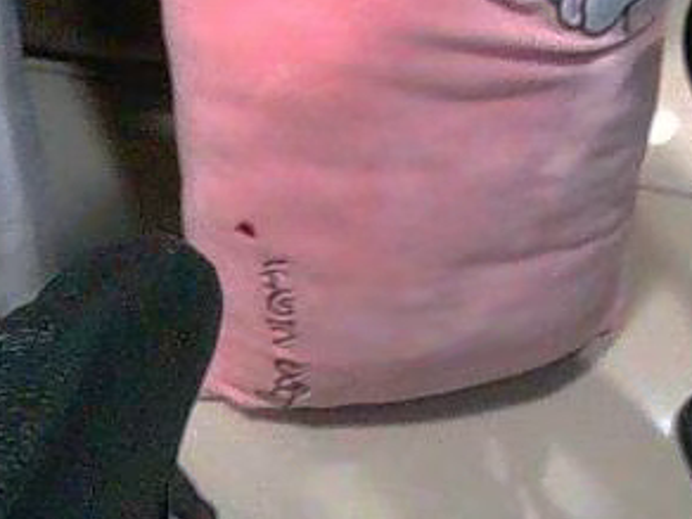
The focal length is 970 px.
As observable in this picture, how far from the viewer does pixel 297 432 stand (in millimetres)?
609

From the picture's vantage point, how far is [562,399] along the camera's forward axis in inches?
25.27

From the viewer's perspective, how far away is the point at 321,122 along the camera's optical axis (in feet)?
1.402

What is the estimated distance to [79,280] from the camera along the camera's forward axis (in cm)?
8.7

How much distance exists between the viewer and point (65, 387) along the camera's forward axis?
0.071m

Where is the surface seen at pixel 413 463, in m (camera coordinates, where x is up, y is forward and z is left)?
(-0.127, 0.608, -0.043)

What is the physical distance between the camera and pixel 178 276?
95mm

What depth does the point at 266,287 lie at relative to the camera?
0.495m

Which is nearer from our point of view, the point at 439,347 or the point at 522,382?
the point at 439,347

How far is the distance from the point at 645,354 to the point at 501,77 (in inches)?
12.72

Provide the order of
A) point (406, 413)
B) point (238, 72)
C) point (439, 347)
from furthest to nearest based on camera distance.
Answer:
point (406, 413), point (439, 347), point (238, 72)

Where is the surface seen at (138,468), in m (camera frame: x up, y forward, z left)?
(-0.017, 0.082, 0.017)

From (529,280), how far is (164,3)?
237mm

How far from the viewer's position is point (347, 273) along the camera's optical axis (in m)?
0.484

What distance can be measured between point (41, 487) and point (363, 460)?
1.806 ft

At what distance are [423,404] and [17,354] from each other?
0.565m

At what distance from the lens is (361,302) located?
49.9 cm

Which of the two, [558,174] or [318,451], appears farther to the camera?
[318,451]

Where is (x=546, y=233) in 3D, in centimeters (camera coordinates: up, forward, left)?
(1.3, 49.2, -10.3)

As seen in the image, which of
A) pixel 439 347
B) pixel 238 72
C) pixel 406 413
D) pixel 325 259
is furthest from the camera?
pixel 406 413

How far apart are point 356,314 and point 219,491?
15.7 cm

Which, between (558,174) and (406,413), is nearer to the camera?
(558,174)

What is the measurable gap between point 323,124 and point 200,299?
0.333m
